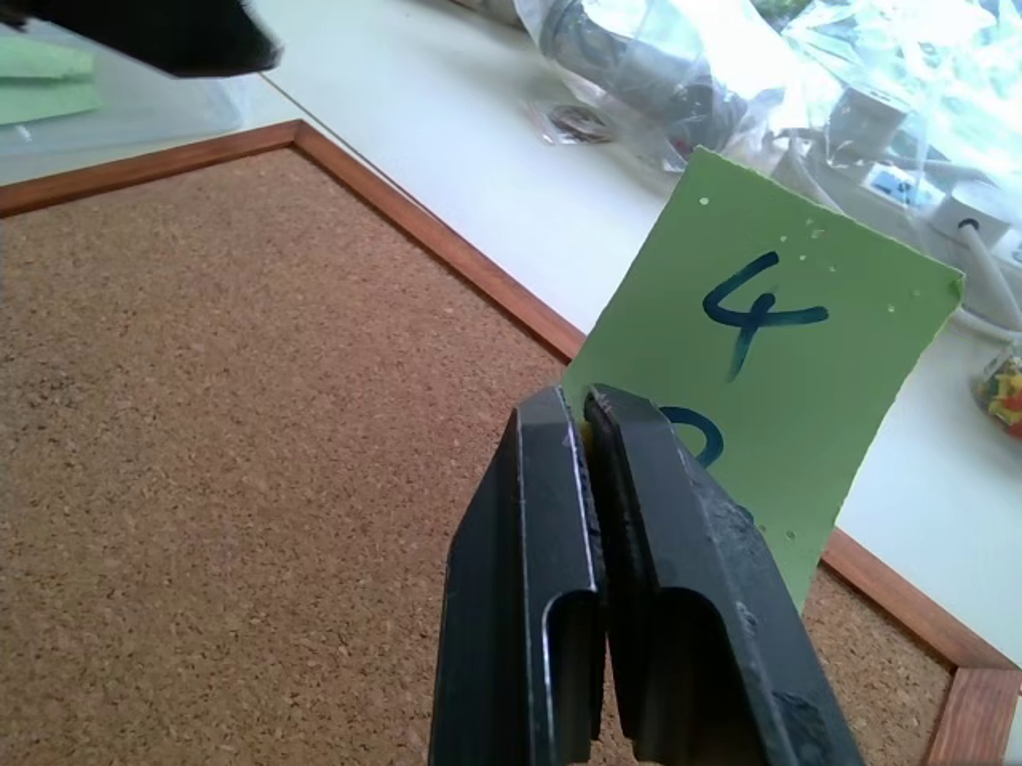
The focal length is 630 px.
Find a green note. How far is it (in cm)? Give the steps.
Pixel: (764, 315)
Opposite edges: (612, 300), (873, 435)
Size in the image = √((873 − 612)² + (435 − 300)²) = 294 px
Actual size ≈ 5.2 cm
Depth = focal length × actual size ÷ size in the image = 630 × 5.2 ÷ 294 = 11.1 cm
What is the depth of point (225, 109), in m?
0.319
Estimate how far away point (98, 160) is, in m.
0.283
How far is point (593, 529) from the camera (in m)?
0.065
